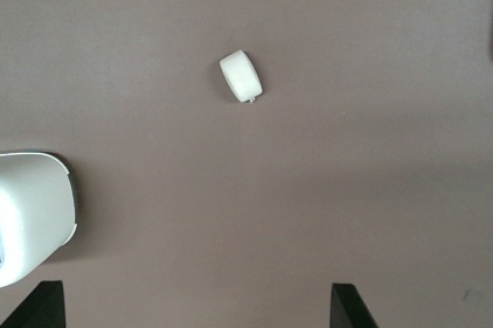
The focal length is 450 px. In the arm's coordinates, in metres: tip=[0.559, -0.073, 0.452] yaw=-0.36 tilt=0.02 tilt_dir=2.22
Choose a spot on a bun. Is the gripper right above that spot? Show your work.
Bun: at (242, 77)
Where the gripper would land: (225, 160)
Error right in the image ≈ 0.025 m
Error up in the image ≈ 0.108 m
Image right, in the arm's axes = (cos(yaw), sin(yaw)) = (cos(-0.36), sin(-0.36)) = (0.936, -0.352)
Image up, in the arm's axes = (-sin(yaw), cos(yaw)) = (0.352, 0.936)
Move = error right · image right + error up · image up = 0.025 · (0.936, -0.352) + 0.108 · (0.352, 0.936) = (0.061, 0.092) m
New position = tip + move = (0.559, -0.073) + (0.061, 0.092) = (0.620, 0.019) m
Distance to move = √(0.061² + 0.092²) = 0.110 m
Lined up (within 0.02 m)? 0.110 ≥ 0.02, so no
